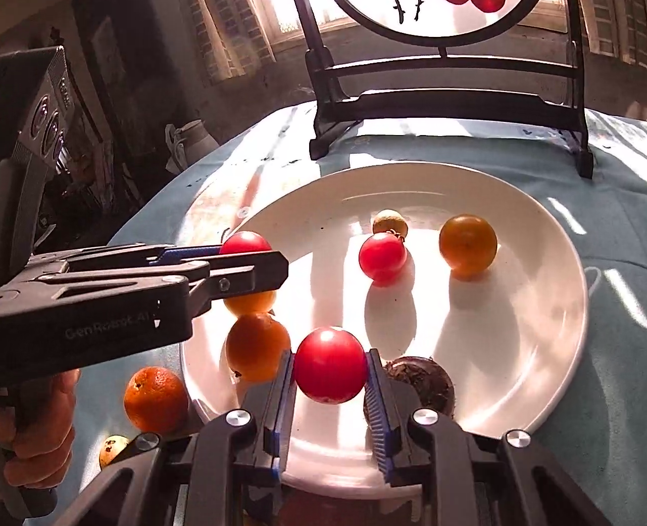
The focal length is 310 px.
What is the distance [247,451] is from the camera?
0.07m

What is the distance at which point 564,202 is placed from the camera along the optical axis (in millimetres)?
219

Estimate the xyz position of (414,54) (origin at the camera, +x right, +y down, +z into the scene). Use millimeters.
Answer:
(276, -658, 784)

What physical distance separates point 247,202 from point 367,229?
0.528 feet

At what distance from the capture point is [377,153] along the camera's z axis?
0.35 m

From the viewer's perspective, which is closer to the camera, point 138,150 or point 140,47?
point 140,47

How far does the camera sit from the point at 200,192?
38.6cm

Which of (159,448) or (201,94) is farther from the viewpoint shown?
(201,94)

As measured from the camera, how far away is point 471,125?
1.206ft

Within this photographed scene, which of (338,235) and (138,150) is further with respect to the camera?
(138,150)

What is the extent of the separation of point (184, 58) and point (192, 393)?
1550 mm

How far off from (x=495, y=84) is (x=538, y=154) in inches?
25.78

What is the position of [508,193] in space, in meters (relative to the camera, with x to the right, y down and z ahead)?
(0.136, -0.053, 0.197)

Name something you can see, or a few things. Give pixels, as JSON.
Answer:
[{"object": "small yellow fruit", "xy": [112, 449]}, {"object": "dark fruit", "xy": [418, 381]}]

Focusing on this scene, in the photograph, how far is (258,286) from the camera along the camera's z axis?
0.14m

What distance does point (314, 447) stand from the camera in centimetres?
13.4

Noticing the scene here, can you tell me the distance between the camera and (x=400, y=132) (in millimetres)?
390

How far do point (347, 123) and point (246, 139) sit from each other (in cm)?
19.6
